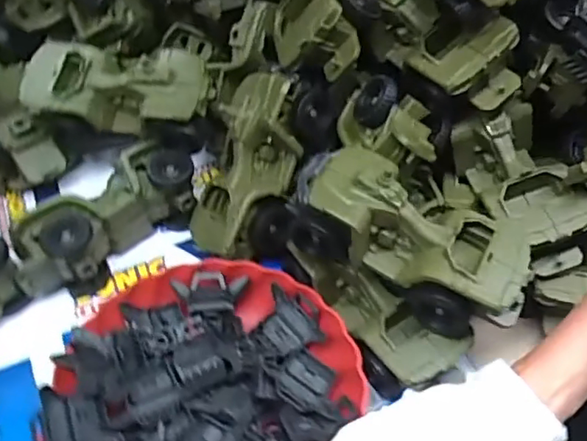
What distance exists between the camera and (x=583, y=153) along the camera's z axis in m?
0.496

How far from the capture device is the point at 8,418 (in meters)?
0.496

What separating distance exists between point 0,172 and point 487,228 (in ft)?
1.555

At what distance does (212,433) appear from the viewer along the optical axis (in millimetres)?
465

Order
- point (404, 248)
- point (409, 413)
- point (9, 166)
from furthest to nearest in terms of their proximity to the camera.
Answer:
point (9, 166) > point (404, 248) > point (409, 413)

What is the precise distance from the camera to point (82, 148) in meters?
0.670

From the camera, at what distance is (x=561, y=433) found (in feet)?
1.062

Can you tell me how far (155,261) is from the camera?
586 mm

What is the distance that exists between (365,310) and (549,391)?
205 mm

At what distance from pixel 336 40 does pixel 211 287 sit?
241 mm

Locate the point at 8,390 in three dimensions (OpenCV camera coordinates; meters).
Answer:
(-0.247, 0.147, 0.509)

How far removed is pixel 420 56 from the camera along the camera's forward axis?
1.614 feet

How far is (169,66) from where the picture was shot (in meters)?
0.546

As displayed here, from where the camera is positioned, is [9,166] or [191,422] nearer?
[191,422]

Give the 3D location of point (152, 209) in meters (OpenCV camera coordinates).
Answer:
(-0.139, -0.011, 0.578)

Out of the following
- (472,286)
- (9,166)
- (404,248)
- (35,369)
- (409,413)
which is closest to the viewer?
(409,413)

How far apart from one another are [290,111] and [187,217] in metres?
0.157

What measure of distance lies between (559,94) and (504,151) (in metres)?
0.071

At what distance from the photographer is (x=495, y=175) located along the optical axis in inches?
21.47

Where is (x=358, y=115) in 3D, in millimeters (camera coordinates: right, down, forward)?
(56, -90, 505)

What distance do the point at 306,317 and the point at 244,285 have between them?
0.210 feet

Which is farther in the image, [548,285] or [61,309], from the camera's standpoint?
[61,309]

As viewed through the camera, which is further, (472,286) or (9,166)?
(9,166)
